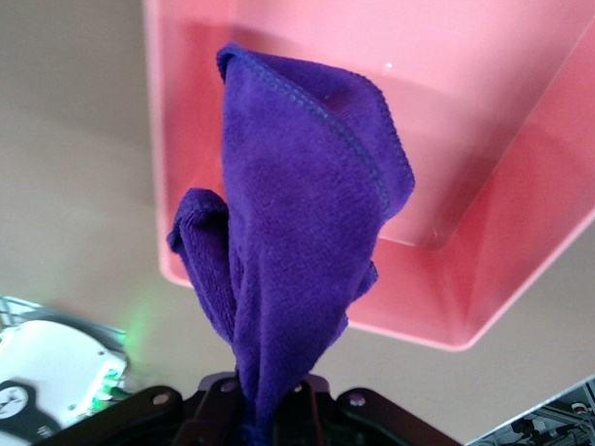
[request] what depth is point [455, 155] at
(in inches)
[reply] 11.8in
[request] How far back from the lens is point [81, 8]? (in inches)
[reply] 10.5in
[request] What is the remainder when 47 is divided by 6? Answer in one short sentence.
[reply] The remainder is 5.
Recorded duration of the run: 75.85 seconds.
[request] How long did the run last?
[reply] 75.85 seconds
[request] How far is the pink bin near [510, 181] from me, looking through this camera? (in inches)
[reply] 11.0in
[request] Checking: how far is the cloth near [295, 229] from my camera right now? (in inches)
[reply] 4.8in
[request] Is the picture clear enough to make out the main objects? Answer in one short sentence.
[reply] Yes, the main objects are easy to make out, though the image is a little soft.
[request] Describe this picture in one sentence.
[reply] A dark gripper holds a bunched purple cloth in front of a pink plastic bin on a pale surface, with a white device glowing green at the lower left.
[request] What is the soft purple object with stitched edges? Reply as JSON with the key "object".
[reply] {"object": "cloth"}
